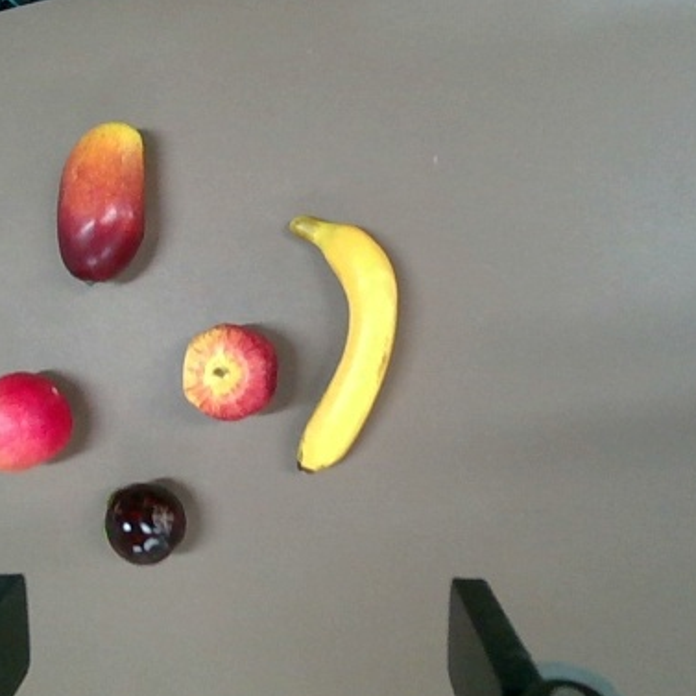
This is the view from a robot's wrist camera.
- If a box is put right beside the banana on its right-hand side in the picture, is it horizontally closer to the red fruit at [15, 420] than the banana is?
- No
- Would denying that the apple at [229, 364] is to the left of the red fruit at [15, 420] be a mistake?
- No
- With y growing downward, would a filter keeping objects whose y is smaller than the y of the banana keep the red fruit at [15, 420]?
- No
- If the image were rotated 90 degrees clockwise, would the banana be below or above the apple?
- Below
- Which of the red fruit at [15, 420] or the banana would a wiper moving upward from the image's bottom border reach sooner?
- The red fruit
